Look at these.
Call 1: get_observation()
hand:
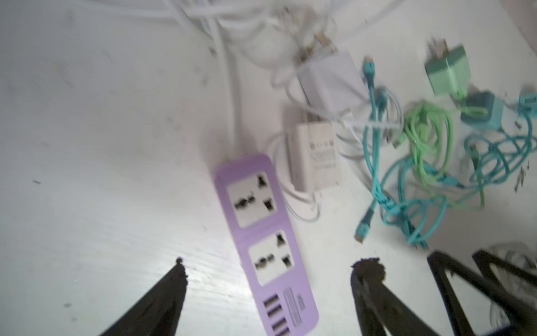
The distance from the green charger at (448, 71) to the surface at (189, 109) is 312 millimetres.
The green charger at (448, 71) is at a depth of 237 millimetres.
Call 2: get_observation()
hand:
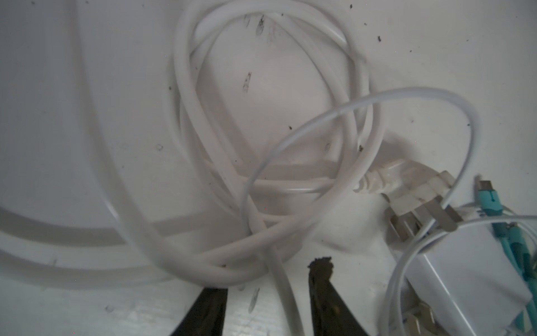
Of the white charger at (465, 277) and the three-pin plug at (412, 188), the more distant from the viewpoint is the white charger.
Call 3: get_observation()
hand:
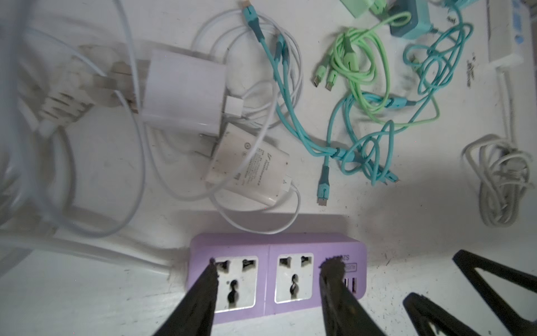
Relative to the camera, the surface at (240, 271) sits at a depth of 139 millimetres.
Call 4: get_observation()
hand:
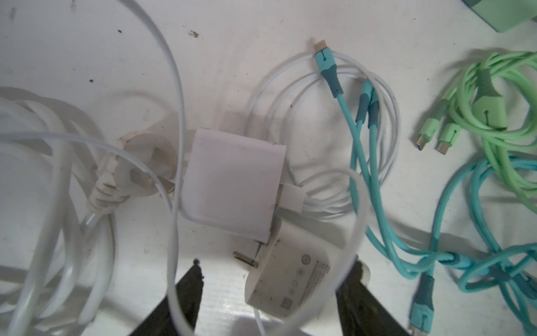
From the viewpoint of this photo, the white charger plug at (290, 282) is 104 millimetres away.
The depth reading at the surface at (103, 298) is 121 millimetres.
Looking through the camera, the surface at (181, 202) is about 103 millimetres away.
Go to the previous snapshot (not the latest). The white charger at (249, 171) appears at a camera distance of 150 millimetres.
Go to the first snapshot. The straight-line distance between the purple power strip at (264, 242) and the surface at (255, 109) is 114 millimetres.
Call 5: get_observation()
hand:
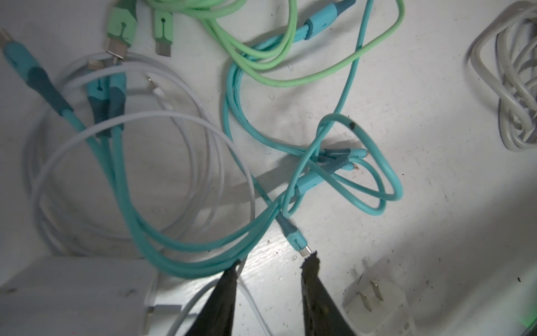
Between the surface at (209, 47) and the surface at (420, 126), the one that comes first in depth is the surface at (209, 47).
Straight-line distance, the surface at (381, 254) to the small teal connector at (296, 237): 93 millimetres.
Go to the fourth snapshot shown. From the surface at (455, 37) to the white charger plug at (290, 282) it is 208 millimetres.
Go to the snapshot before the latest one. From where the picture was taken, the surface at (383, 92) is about 138 millimetres away.
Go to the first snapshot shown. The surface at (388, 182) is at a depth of 243 millimetres.
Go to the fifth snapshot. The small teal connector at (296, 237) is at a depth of 133 millimetres.
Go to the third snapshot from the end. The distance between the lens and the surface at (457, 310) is 282 millimetres.
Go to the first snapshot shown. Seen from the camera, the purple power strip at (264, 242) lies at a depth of 158 millimetres.
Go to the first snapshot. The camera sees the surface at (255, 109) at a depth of 182 millimetres.
